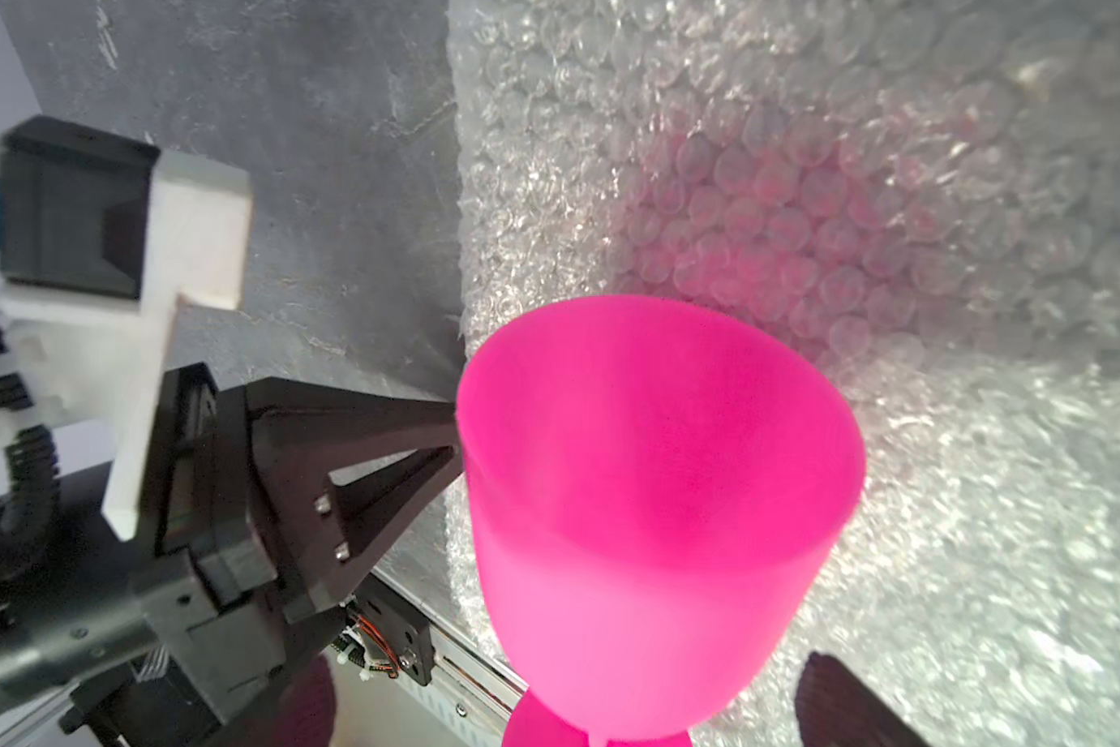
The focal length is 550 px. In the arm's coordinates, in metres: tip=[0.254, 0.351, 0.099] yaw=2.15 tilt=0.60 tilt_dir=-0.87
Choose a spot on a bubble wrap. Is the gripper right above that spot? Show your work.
Bubble wrap: at (959, 139)
Where the gripper would land: (734, 434)
Error right in the image ~ 0.030 m
Error up in the image ~ 0.077 m
Image right, in the arm's axes = (cos(yaw), sin(yaw)) = (cos(2.15), sin(2.15)) = (-0.547, 0.837)
Image up, in the arm's axes = (-sin(yaw), cos(yaw)) = (-0.837, -0.547)
Move = error right * image right + error up * image up = 0.030 * (-0.547, 0.837) + 0.077 * (-0.837, -0.547) = (-0.081, -0.017) m
Target = tip + move = (0.254, 0.351) + (-0.081, -0.017) = (0.173, 0.334) m
Distance to move = sqrt((-0.081)**2 + (-0.017)**2) = 0.083 m
Lined up (within 0.02 m)? 0.083 >= 0.02, so no
